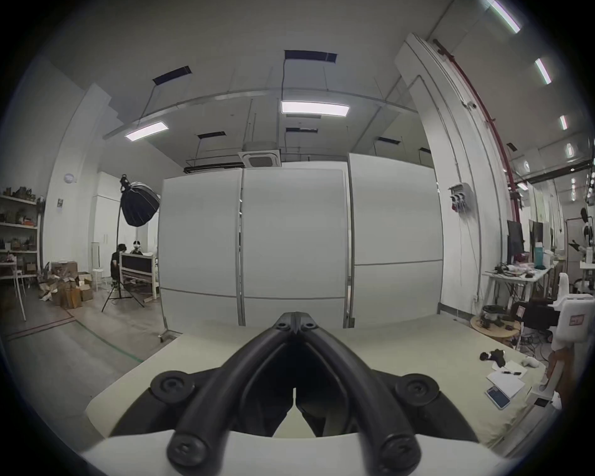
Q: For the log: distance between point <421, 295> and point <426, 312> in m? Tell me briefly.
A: Around 0.24 m.
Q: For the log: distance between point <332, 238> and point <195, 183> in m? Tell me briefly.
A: Around 1.49 m.
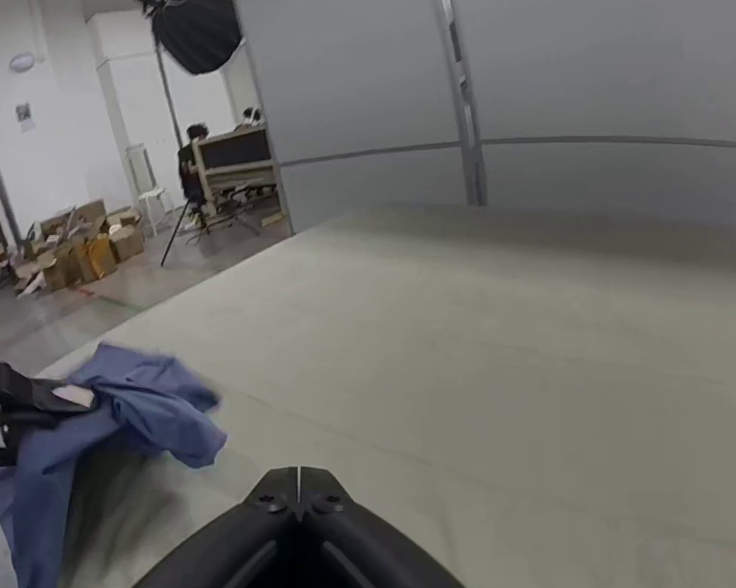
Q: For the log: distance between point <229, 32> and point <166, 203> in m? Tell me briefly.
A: Around 2.70 m.
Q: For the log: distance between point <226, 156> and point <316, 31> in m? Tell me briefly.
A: Around 2.66 m.
